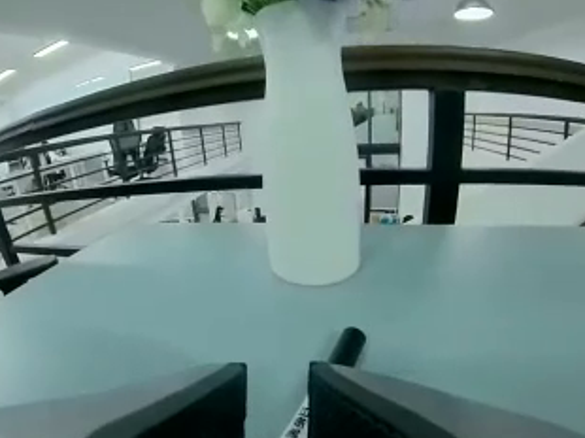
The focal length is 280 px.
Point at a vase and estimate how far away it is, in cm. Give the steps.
Location: (306, 163)
Endpoints: (265, 145), (353, 139)
Size in the image = sqrt((353 - 265)^2 + (145 - 139)^2) = 88 px
Actual size: about 7.7 cm
Depth = focal length * actual size / size in the image = 280 * 7.7 / 88 = 24.5 cm
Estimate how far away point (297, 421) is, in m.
0.133
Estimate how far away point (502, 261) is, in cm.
26.8
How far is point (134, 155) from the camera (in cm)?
418.0
